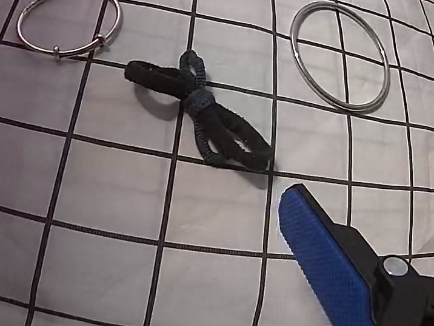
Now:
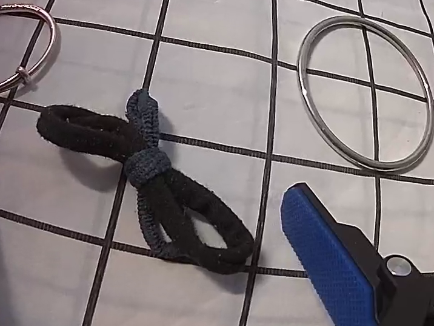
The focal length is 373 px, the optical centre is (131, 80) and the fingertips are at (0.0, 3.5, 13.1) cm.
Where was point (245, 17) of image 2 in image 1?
[252, 1]
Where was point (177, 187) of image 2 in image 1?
[220, 115]
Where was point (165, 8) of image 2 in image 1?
out of view
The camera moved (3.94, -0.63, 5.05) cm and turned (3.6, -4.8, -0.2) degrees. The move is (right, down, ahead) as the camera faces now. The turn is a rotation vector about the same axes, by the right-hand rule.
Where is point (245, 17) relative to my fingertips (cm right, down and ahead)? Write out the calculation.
In image 1: (252, 1)
Lens distortion: too large to triangulate
Estimated depth: about 14.9 cm
Right of the camera: about 4.7 cm
Down from the camera: about -2.6 cm
Offset = (right, down, depth) - fingertips = (4.7, -2.6, 14.9) - (0.0, 3.5, 13.1) = (4.7, -6.1, 1.8) cm
Between the fingers? no
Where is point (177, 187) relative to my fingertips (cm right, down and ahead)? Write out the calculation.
In image 1: (220, 115)
Lens distortion: small
Without the rotation = (220, 115) rotated by (-3.6, 4.8, 0.2) degrees = (254, 140)
Shift in x = 254 - 177 = 77 px
Pixels from centre = 254 - 131 = 123 px
Depth = (focal length * move right - pixels from centre * move ahead) / shift = (373 * 3.94 - 123 * 5.05) / 77 = (1469.62 - 621.15) / 77 = 848.47 / 77 = 11.0 cm
Right of the camera: about 1.4 cm
Down from the camera: about 3.3 cm
Offset = (right, down, depth) - fingertips = (1.4, 3.3, 11.0) - (0.0, 3.5, 13.1) = (1.4, -0.2, -2.1) cm
Between the fingers? yes
